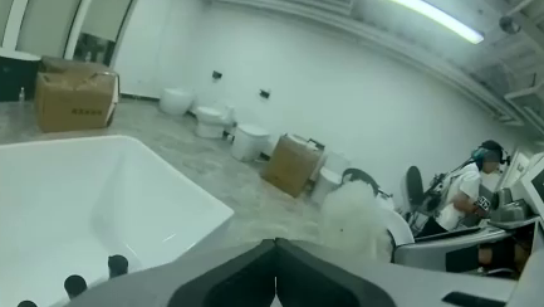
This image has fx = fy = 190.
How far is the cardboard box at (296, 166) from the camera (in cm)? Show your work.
Actual size: about 55.6 cm
Endpoints: (272, 155), (311, 174)
Size in pixels = sqrt((311 - 272)^2 + (174 - 155)^2) = 43 px
Depth = focal length * actual size / size in pixels = 190 * 55.6 / 43 = 245.7 cm
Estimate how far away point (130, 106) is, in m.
2.821
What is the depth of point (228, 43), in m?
3.585
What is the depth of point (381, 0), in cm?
200.8
